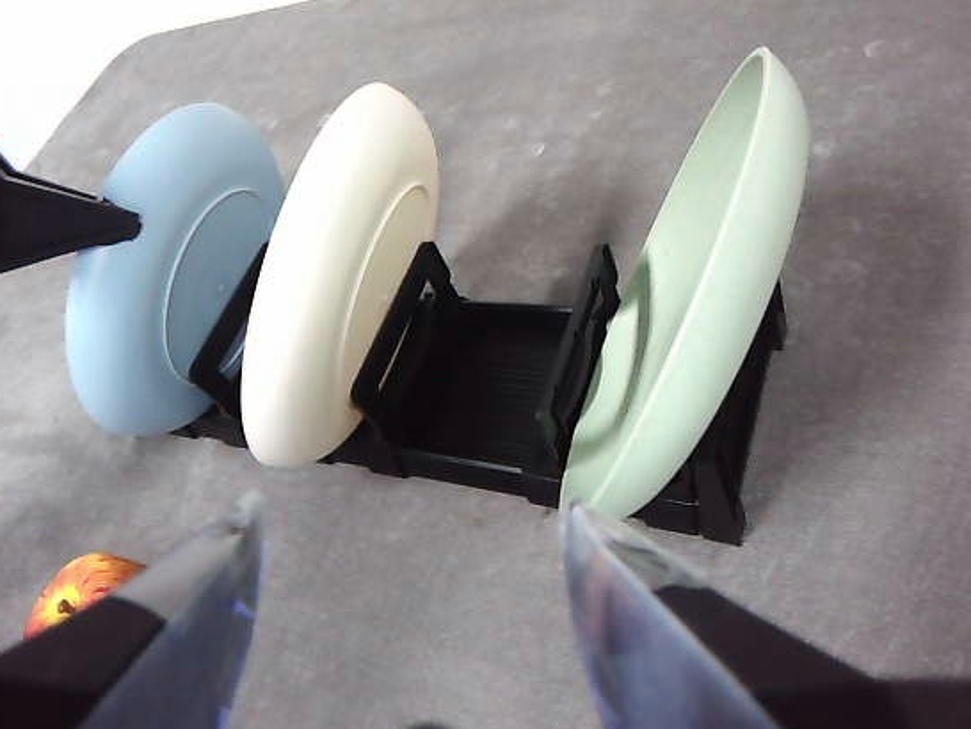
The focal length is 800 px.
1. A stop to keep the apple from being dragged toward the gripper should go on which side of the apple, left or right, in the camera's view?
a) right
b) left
a)
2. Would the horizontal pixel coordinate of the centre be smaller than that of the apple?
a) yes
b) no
b)
